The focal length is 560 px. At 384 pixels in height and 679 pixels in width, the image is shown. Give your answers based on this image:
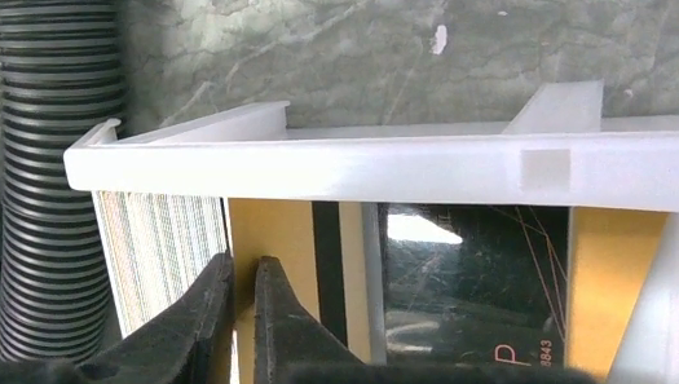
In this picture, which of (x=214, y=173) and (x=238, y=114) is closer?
(x=214, y=173)

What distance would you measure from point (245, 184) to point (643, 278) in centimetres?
10.7

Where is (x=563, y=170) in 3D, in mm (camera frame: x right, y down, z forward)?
(34, -3, 92)

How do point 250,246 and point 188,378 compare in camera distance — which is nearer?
point 188,378

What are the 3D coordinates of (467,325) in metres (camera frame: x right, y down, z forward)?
(0.039, 0.041, 0.178)

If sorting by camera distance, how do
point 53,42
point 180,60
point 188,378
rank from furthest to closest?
point 180,60
point 53,42
point 188,378

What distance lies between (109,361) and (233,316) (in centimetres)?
4.3

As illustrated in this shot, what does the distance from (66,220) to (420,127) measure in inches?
5.12

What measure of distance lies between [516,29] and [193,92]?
0.364 ft

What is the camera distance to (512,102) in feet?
0.538

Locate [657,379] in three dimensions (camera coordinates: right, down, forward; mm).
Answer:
(81, 48, 155)

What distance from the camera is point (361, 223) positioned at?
17.7 cm

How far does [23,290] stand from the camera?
20.8 centimetres

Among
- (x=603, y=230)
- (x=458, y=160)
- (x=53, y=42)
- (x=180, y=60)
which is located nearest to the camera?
(x=458, y=160)

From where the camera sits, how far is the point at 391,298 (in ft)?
0.606

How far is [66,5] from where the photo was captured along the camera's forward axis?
175mm

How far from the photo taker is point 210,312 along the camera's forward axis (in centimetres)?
9.8

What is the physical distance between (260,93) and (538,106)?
3.65 inches

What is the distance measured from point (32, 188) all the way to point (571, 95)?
17.5 centimetres

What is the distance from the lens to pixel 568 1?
152mm

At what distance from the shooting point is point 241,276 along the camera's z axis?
13.1cm

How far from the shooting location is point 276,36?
0.185 metres

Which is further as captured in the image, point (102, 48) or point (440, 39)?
point (102, 48)
